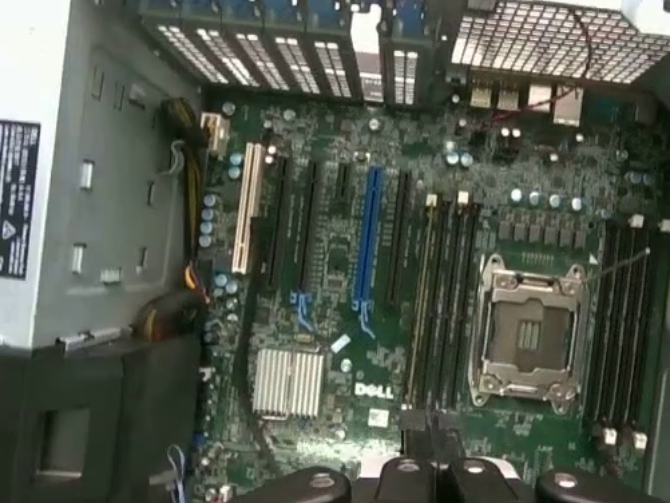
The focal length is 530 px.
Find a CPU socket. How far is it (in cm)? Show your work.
Position in the image: (530, 313)
Edges: (522, 397), (535, 275)
Size in the image = sqrt((535 - 522)^2 + (397 - 275)^2) = 123 px
Real size ≈ 8.3 cm
Distance = focal length * real size / size in the image = 530 * 8.3 / 123 = 35.8 cm
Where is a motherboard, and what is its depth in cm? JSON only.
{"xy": [459, 260], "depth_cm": 35.9}
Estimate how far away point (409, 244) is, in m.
0.359
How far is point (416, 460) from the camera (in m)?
0.115
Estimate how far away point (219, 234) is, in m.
0.359
